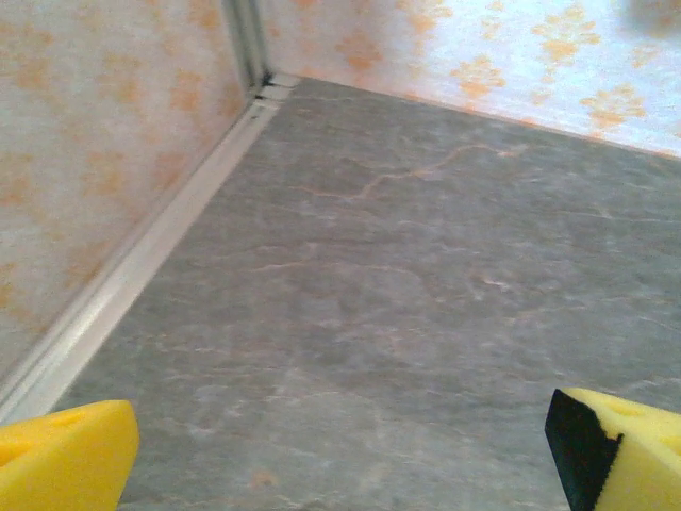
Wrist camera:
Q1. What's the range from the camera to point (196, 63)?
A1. 485 mm

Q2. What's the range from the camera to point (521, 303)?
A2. 353 mm

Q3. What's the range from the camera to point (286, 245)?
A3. 396 mm

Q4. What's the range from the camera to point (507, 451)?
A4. 292 mm

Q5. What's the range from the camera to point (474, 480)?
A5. 283 mm

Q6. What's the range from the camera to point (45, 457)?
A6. 71 mm

